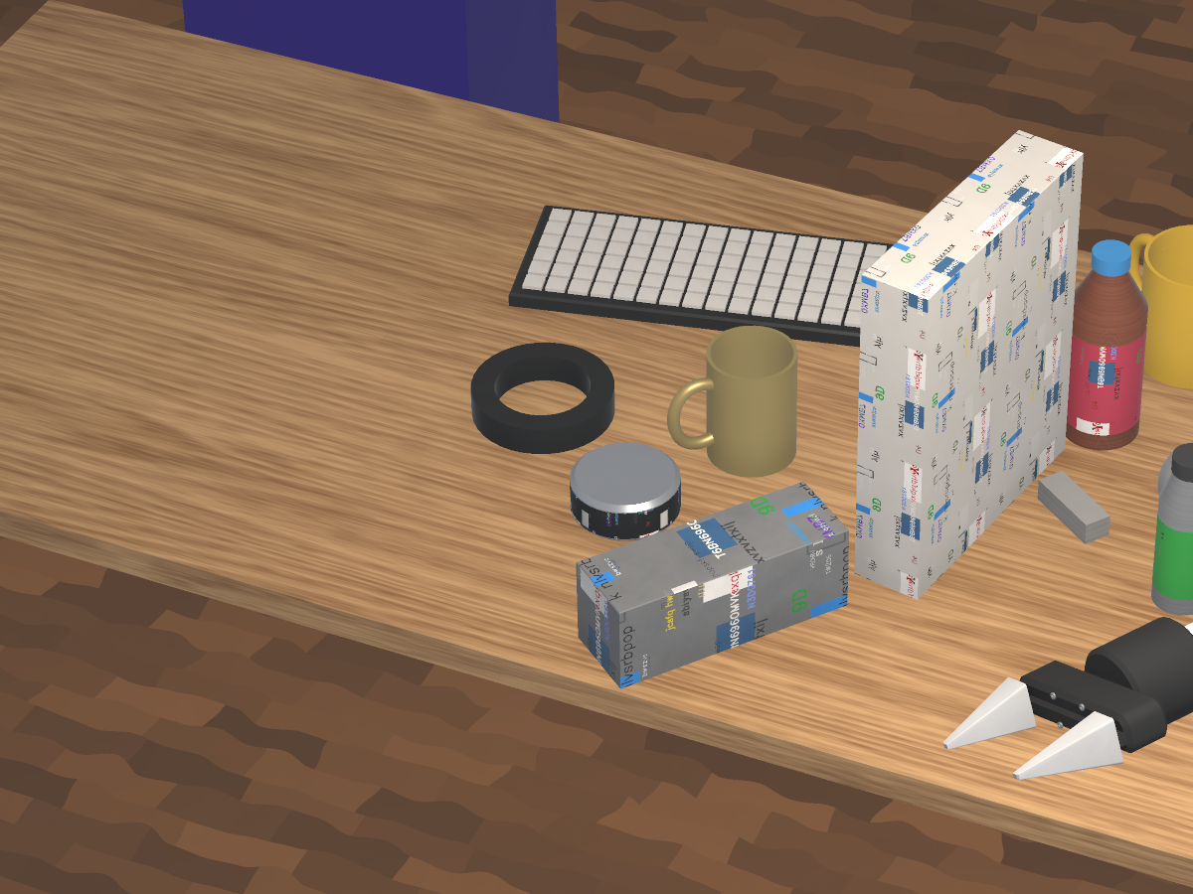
Give the depth of the box @ <965, 362> relative to the camera.
3.11 m
What's the range from the camera to the keyboard @ <695, 274>?
3.49 m
What depth does the camera see the surface at <955, 429> at?
3.13 m
Using depth, how far is the box @ <965, 362> from the keyboard @ <695, 274>?
0.43 m
Does the gap between the lens and the block @ <1074, 507> exceed 2 m? Yes or no?
yes
Along the viewing direction, how far away is the surface at <657, 545>?
3.13 m
Give me the range from the camera to the surface at <1081, 225>.
4.80 m
Could you estimate how far the surface at <986, 562> is from the camera?
3.22 m
